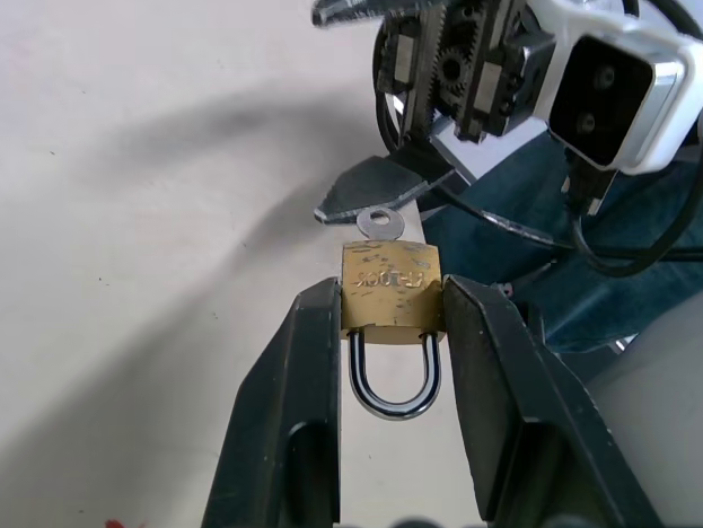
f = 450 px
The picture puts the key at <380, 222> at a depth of 123 millimeters.
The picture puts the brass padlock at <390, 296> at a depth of 100 millimeters.
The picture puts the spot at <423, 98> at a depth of 182 millimeters.
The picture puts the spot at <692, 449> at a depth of 230 millimeters.
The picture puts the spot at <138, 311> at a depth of 133 millimeters.
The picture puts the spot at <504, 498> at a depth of 68 millimeters.
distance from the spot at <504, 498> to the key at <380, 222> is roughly 74 millimeters
